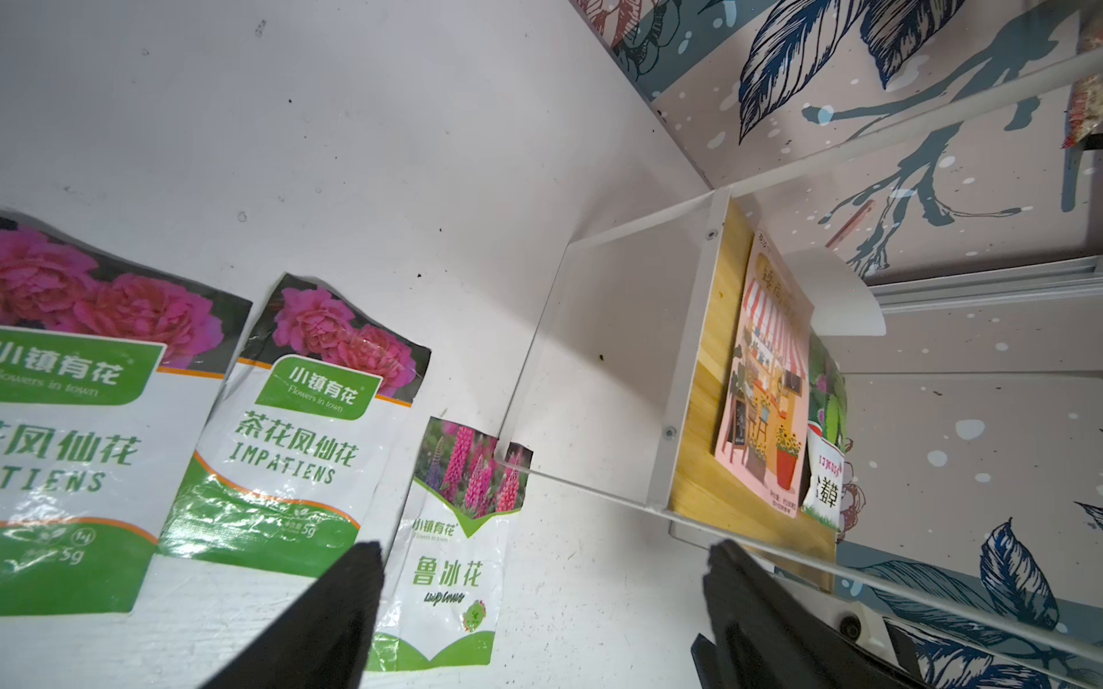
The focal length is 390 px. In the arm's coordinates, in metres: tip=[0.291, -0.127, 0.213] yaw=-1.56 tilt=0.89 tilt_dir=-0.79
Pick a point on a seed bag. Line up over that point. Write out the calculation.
Seed bag: pixel (116, 336)
Going straight down, the gripper lands at: (335, 448)
Error right in the picture ≈ -0.097 m
Error up in the picture ≈ 0.060 m
Picture right, in the arm's axes = (cos(yaw), sin(yaw)) = (cos(-1.56), sin(-1.56)) = (0.011, -1.000)
Picture up, in the arm's axes = (-sin(yaw), cos(yaw)) = (1.000, 0.011)
Move = error right · picture right + error up · picture up = -0.097 · (0.011, -1.000) + 0.060 · (1.000, 0.011) = (0.059, 0.098) m
Target = tip + move = (0.291, -0.127) + (0.059, 0.098) = (0.350, -0.029) m
Length of the move = √(0.059² + 0.098²) = 0.114 m
Lined up to begin with (within 0.02 m)? 0.114 ≥ 0.02, so no
